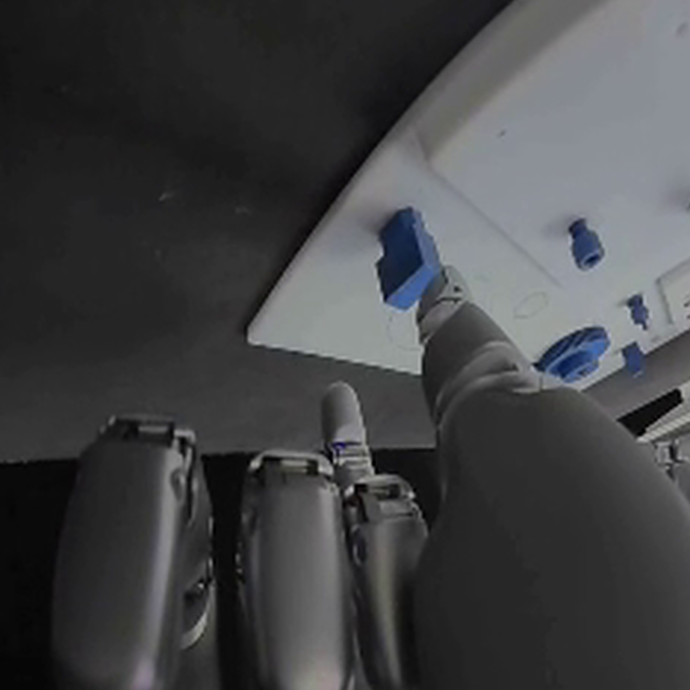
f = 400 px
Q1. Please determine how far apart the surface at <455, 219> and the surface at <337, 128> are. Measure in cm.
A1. ~5.9 centimeters

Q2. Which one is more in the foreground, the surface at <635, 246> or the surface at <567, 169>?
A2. the surface at <567, 169>

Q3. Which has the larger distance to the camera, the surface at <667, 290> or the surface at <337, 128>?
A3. the surface at <667, 290>

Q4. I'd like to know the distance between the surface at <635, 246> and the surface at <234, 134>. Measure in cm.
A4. ~18.3 centimeters

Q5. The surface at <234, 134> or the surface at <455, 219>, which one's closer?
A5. the surface at <234, 134>

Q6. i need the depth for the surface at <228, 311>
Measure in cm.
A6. ~18.3 centimeters

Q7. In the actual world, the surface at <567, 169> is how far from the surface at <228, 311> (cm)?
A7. ~14.6 centimeters

